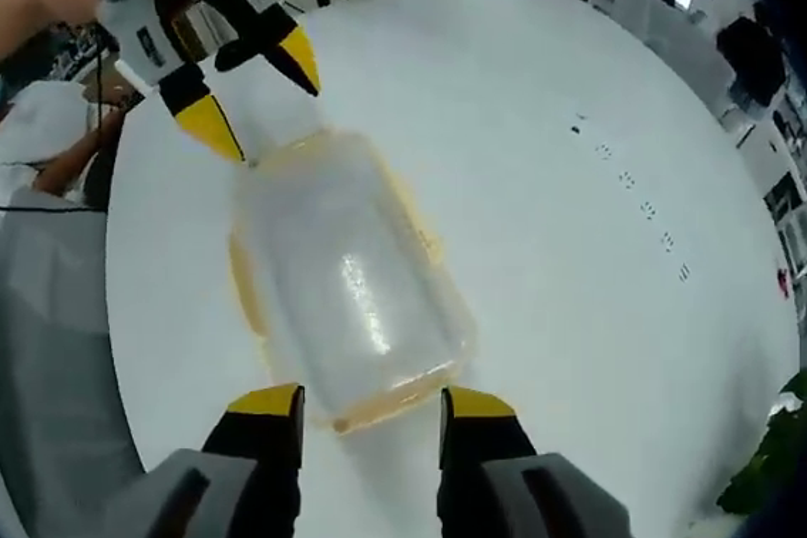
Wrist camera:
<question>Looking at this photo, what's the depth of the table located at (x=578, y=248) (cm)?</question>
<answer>22.0cm</answer>
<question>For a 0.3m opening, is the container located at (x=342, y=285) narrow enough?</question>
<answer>Yes</answer>
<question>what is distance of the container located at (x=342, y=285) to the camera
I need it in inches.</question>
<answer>9.2in</answer>
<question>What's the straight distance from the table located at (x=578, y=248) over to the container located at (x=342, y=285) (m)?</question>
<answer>0.211m</answer>
